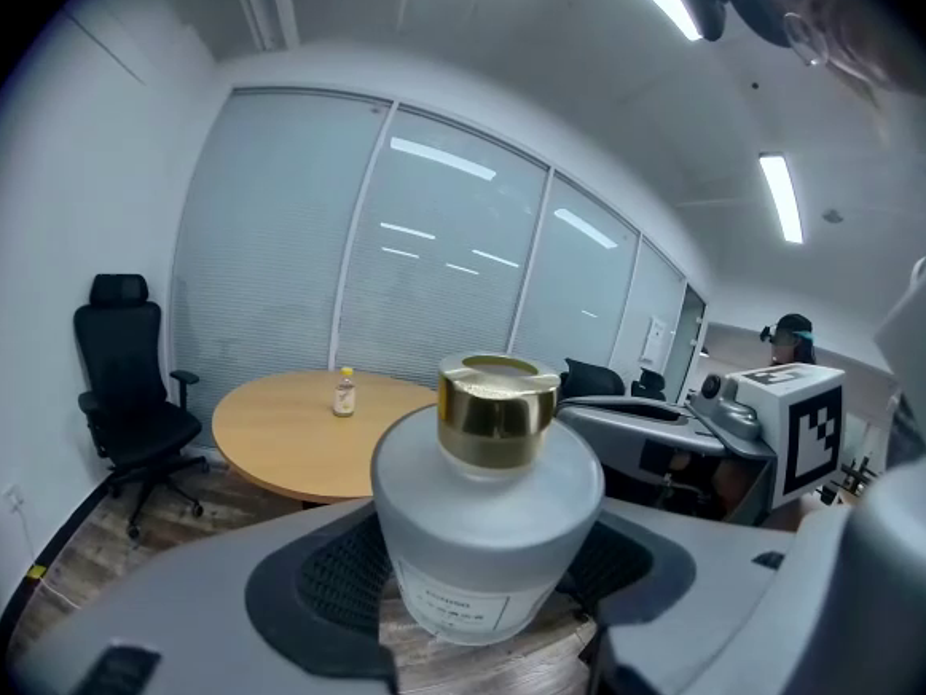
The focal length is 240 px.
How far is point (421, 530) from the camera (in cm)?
4.7
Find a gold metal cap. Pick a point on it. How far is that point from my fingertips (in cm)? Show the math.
Where the fingertips would meet: at (496, 491), depth ≈ 11.0 cm
Gold metal cap: at (496, 402), depth ≈ 4.5 cm
Ahead = object depth - fingertip depth = 4.5 - 11.0 = -6.5 cm
Right of the fingertips ≈ -0.5 cm
Down from the fingertips ≈ -4.9 cm
Total distance = sqrt(ahead^2 + right^2 + down^2) = sqrt((-6.5)^2 + (-0.5)^2 + (-4.9)^2) = 8.2 cm
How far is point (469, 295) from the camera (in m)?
1.431
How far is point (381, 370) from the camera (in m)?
1.368
